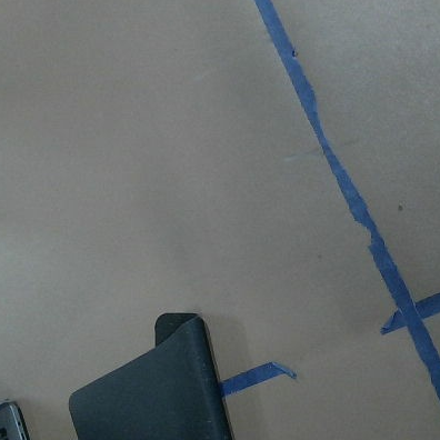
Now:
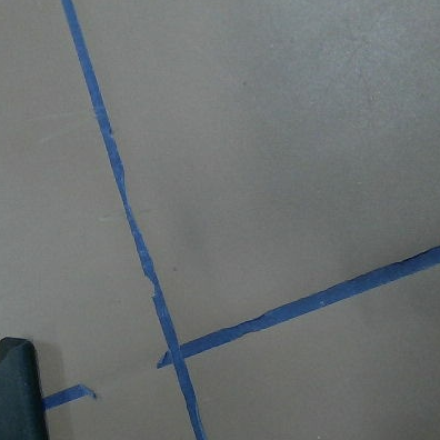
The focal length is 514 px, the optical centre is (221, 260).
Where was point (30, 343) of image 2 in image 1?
[199, 318]
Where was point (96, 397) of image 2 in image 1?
[295, 376]
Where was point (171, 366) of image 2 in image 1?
[403, 330]
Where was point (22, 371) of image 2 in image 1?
[197, 350]
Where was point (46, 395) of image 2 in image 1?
[224, 378]
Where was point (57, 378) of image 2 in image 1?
[238, 357]
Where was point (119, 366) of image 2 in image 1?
[326, 335]
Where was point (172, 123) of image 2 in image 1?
[382, 30]
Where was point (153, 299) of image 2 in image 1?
[370, 249]
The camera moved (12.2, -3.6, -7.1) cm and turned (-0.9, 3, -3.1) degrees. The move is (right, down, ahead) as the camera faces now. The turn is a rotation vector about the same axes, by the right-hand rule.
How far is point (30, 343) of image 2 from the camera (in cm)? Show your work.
Same point in image 1: (199, 318)
Lens distortion: small
With the camera's turn undone = (199, 318) rotated by (0.9, -3, 3.1) degrees = (169, 308)
Disparity in x = 169 − 30 = 139 px
Pixels from centre = 169 − 221 = -52 px
Depth = (focal length × move right − pixels from centre × move ahead) / disparity = (514 × 12.2 − (-52) × (-7.1)) / 139 = (6270.8 − 369.2) / 139 = 5901.6 / 139 = 42.5 cm
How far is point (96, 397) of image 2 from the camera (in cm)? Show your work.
Same point in image 1: (295, 376)
Lens distortion: small
With the camera's turn undone = (295, 376) rotated by (0.9, -3, 3.1) degrees = (261, 370)
Disparity in x = 261 − 96 = 165 px
Pixels from centre = 261 − 221 = 40 px
Depth = (focal length × move right − pixels from centre × move ahead) / disparity = (514 × 12.2 − 40 × (-7.1)) / 165 = (6270.8 − (-284)) / 165 = 6554.8 / 165 = 39.7 cm
